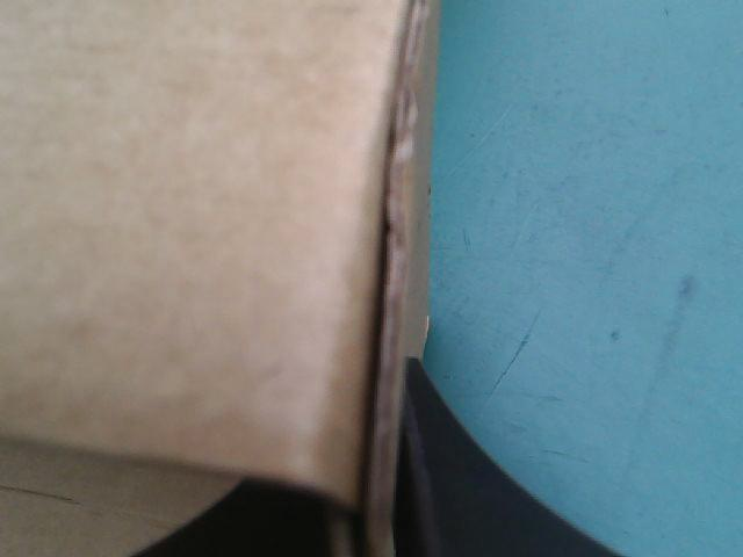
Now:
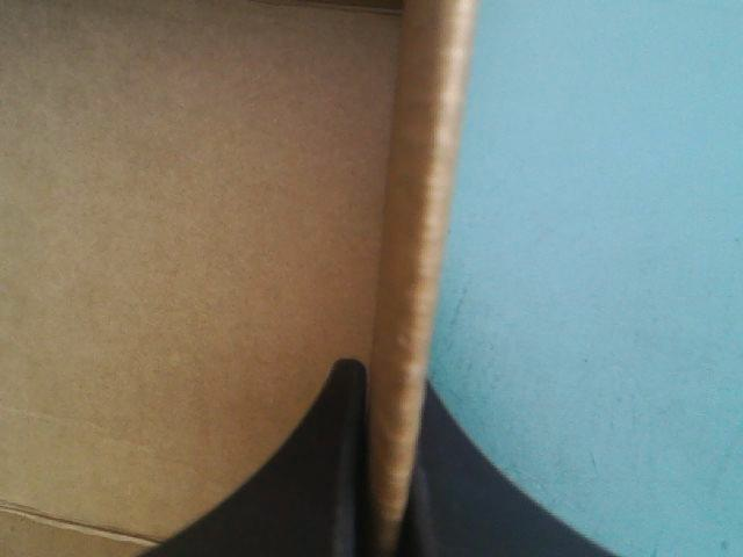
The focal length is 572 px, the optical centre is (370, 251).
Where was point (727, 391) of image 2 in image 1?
[600, 154]
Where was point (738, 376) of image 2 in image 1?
[616, 138]
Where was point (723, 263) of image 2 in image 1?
[613, 23]
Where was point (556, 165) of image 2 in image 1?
out of view
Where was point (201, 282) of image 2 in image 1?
out of view
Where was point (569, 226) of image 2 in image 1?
out of view
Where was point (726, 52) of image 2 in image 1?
out of view
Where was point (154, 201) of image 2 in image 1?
out of view
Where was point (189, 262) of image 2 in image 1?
out of view
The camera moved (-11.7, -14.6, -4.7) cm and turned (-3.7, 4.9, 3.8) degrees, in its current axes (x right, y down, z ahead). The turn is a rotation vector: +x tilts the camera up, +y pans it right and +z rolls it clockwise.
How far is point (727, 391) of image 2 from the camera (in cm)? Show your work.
Match in image 1: (600, 154)
Lens distortion: small
Corrected for the turn = (600, 154) rotated by (3.7, -4.9, -3.8) degrees = (540, 106)
Disparity in y = 106 - 391 = -285 px
Pixels from centre = 106 - 251 = -145 px
Depth = (focal length * move down - pixels from centre * move ahead) / disparity = (572 * (-14.6) - (-145) * (-4.7)) / (-285) = (-8351.2 - 681.5) / (-285) = -9032.7 / (-285) = 31.7 cm
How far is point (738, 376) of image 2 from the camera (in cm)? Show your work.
Match in image 1: (616, 138)
Lens distortion: small
Corrected for the turn = (616, 138) rotated by (3.7, -4.9, -3.8) degrees = (554, 89)
Disparity in y = 89 - 376 = -287 px
Pixels from centre = 89 - 251 = -162 px
Depth = (focal length * move down - pixels from centre * move ahead) / disparity = (572 * (-14.6) - (-162) * (-4.7)) / (-287) = (-8351.2 - 761.4) / (-287) = -9112.6 / (-287) = 31.8 cm
